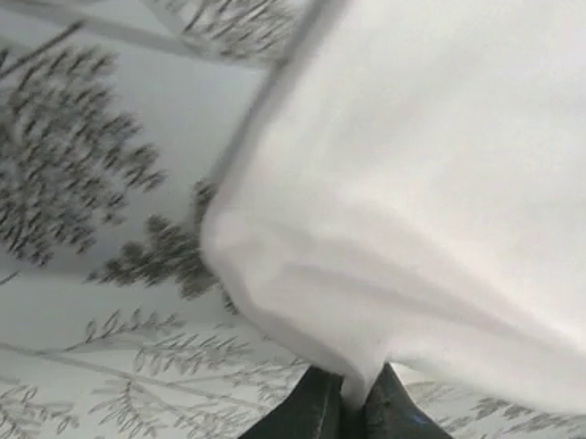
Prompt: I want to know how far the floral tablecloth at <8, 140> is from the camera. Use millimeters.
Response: 105 mm

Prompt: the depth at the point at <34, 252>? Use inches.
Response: 4.9 in

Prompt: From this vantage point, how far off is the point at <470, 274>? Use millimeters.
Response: 175 mm

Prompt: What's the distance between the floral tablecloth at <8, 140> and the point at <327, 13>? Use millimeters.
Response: 55 mm

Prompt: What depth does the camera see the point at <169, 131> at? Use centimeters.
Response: 11.3 cm

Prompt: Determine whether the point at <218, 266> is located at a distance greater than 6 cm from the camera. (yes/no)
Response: yes

